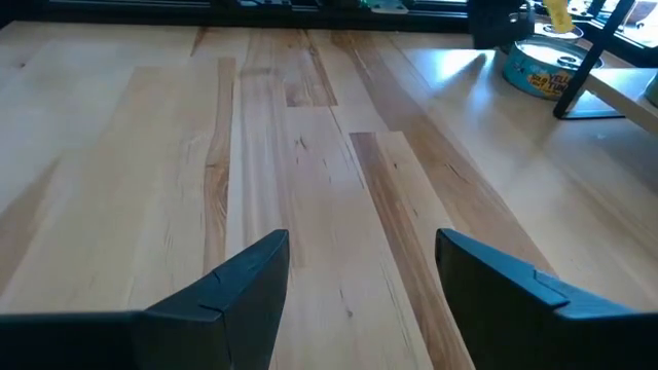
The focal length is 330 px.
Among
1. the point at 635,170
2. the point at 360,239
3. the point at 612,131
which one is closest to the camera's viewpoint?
the point at 360,239

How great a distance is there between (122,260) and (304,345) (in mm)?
99

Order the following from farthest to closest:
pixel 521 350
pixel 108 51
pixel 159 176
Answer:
pixel 108 51
pixel 159 176
pixel 521 350

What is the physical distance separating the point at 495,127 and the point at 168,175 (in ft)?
0.846

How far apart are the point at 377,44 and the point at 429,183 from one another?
0.243 m

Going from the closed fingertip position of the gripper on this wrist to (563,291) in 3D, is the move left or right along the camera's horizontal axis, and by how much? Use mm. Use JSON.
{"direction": "right", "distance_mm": 34}

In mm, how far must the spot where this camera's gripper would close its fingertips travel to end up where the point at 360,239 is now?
77

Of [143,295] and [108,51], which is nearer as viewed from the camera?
[143,295]

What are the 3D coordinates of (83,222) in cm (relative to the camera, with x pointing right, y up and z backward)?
(-13.4, -1.9, -17.7)

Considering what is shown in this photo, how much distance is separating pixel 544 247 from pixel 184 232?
204 mm

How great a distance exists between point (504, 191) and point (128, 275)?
8.97 inches

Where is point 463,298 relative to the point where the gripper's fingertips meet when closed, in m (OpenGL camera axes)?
(0.023, -0.011, 0.021)

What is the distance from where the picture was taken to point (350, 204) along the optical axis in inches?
8.07

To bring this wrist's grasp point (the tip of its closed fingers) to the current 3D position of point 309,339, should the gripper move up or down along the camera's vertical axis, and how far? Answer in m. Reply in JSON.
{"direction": "down", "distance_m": 0.048}

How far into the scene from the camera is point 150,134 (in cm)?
23.7

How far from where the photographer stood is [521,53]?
1.094 ft

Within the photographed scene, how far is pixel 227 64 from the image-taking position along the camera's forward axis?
0.329 metres

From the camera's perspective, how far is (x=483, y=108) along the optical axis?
0.309 metres

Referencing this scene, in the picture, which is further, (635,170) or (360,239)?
(635,170)

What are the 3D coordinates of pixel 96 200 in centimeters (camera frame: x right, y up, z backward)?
(-13.6, -0.8, -18.8)

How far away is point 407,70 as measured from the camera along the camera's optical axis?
1.162ft

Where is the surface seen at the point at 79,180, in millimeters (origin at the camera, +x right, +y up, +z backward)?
(-153, 3, -198)

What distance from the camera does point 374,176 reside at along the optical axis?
0.740 feet

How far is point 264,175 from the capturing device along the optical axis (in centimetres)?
21.6

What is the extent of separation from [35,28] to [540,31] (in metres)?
0.554

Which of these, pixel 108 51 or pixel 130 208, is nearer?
pixel 130 208

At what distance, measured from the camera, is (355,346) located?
0.471 ft
